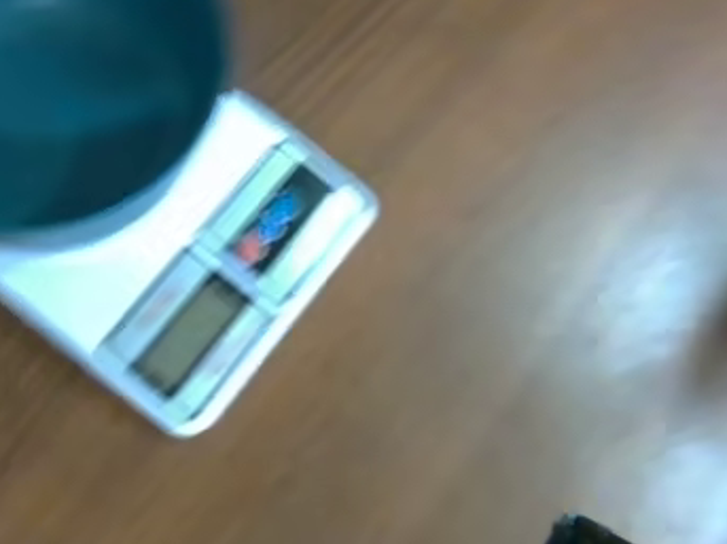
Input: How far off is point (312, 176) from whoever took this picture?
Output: Roughly 35.7 centimetres from the viewpoint.
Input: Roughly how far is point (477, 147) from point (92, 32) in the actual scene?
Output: It's about 21.7 centimetres.
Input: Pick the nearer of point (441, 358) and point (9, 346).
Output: The nearer one is point (9, 346).
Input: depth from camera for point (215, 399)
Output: It's 31.3 centimetres away.
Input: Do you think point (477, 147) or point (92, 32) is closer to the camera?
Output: Should be point (92, 32).
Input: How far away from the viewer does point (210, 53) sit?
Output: It's roughly 29.2 centimetres from the lens.
